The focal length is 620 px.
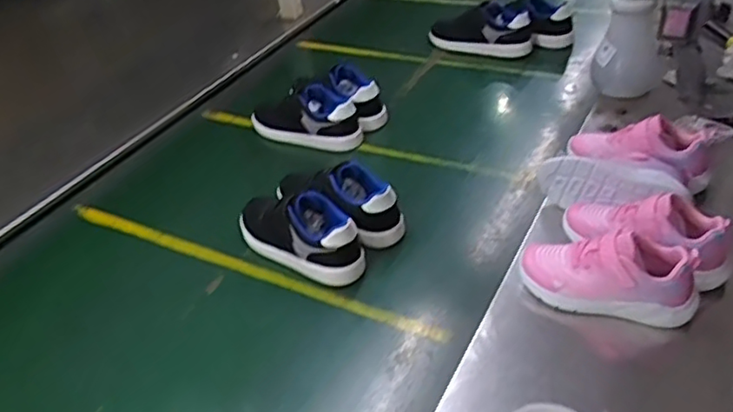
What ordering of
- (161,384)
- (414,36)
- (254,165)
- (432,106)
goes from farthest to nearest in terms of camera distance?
(414,36) → (432,106) → (254,165) → (161,384)

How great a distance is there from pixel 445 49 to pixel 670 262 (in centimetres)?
77.5

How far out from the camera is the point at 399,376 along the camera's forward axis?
72.5cm

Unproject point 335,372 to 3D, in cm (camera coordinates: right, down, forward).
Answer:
(-3.7, 19.7, 73.9)

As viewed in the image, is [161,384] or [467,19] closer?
[161,384]

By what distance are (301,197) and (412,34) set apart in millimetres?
755

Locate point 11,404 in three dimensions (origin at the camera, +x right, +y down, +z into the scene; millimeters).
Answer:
(-433, 242, 762)

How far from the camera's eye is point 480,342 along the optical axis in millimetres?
713

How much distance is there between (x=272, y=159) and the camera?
1.124 m

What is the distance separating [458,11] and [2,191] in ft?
3.130

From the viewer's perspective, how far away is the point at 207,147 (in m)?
1.167

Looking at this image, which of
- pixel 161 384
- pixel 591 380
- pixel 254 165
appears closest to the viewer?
pixel 591 380

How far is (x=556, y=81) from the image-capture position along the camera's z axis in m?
1.231

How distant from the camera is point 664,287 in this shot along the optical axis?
26.12 inches

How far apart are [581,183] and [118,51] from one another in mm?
1598

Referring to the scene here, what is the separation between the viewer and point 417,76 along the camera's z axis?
1.285 meters

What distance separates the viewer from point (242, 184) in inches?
42.39

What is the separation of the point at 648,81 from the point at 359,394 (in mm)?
764

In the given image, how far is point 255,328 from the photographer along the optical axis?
796 mm

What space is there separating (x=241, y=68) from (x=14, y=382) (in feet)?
2.697

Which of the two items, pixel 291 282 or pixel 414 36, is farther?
pixel 414 36

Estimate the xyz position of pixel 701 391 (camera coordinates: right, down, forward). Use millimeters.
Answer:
(367, 203, 684)

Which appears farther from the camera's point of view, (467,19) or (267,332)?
(467,19)
